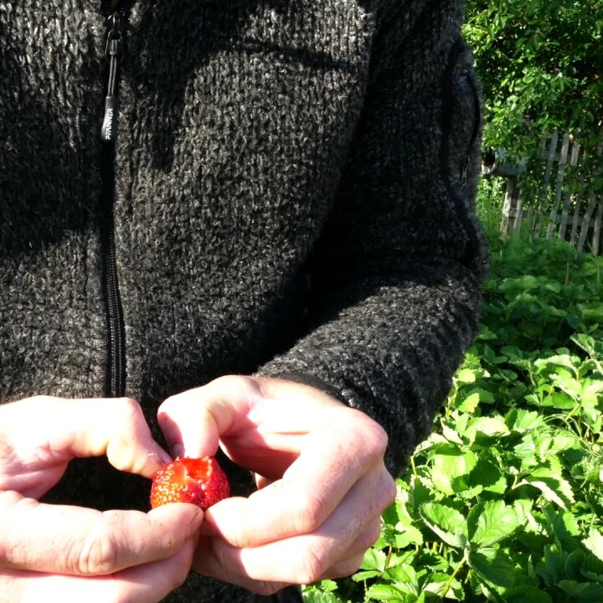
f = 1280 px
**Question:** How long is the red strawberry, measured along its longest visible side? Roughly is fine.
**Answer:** 3 centimeters.

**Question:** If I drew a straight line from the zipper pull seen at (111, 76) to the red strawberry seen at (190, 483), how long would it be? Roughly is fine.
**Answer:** 19 centimeters.

